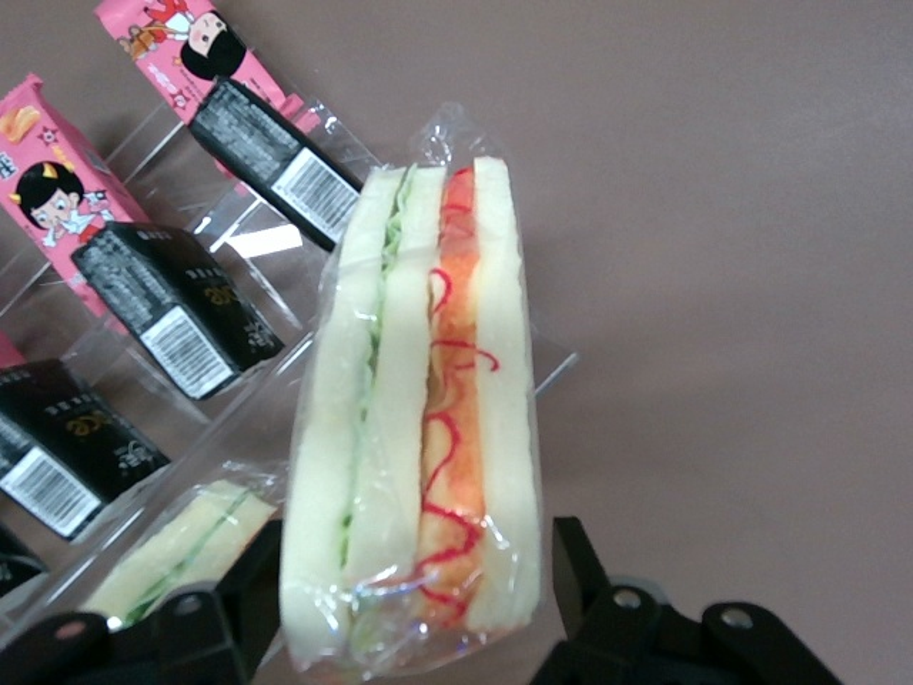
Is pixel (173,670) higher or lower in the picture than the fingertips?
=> In the picture, pixel (173,670) appears lower than the fingertips.
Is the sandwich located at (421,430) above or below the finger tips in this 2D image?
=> The sandwich located at (421,430) appears above the finger tips in the 2D image.
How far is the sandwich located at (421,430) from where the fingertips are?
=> I estimate 49 millimeters.
